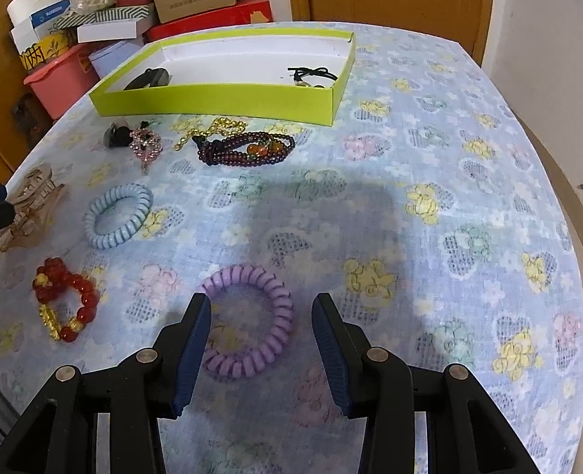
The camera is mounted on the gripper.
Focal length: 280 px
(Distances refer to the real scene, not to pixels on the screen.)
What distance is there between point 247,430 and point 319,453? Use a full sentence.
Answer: The distance from point 247,430 to point 319,453 is 1.3 inches.
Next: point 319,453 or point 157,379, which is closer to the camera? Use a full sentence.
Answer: Checking point 319,453 against point 157,379, the one with less depth is point 157,379.
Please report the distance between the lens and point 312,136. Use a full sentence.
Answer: The distance between the lens and point 312,136 is 7.7 inches.
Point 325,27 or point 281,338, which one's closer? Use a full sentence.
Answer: Of point 281,338 and point 325,27, the one in front from the camera's view is point 281,338.
